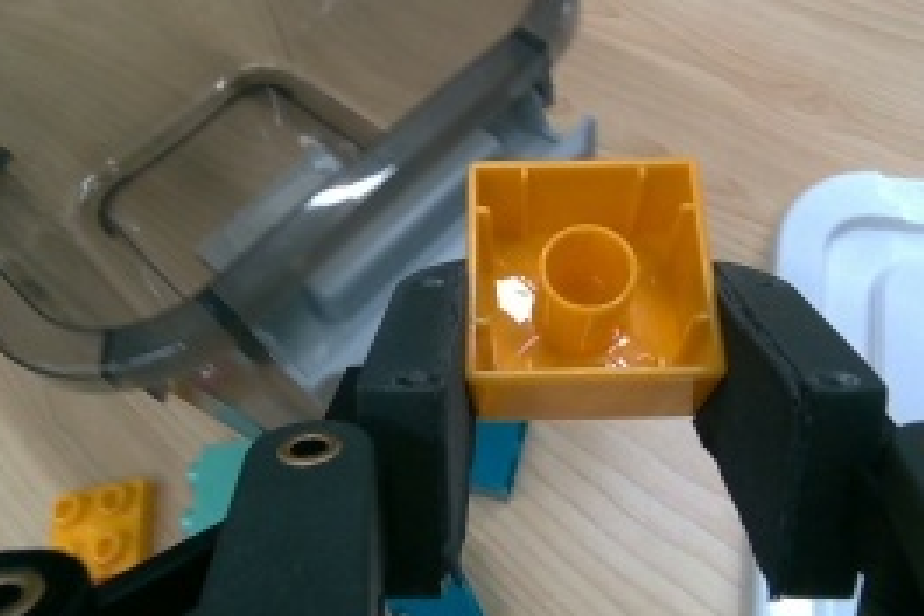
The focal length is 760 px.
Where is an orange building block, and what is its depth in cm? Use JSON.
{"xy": [103, 516], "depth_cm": 25.5}
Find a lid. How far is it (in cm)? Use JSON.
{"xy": [145, 61], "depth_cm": 34.9}
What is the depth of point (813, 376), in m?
0.072
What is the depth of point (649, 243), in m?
0.118
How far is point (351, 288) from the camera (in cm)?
17.3
